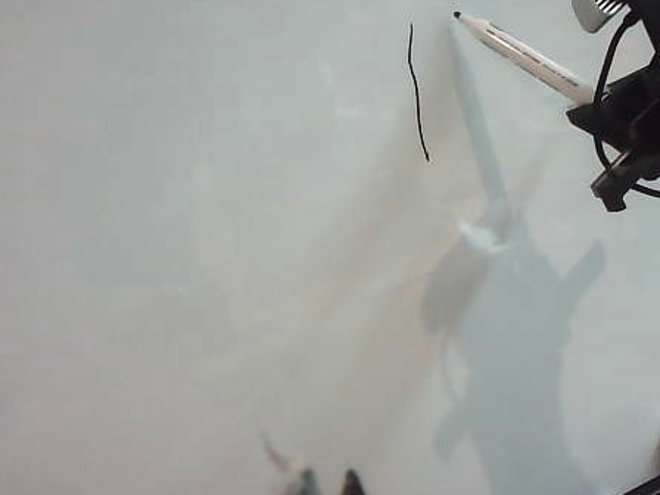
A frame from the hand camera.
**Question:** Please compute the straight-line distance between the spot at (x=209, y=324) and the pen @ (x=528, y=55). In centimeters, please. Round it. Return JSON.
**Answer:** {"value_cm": 32}

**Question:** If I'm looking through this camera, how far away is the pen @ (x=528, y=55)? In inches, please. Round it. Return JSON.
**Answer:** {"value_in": 20}

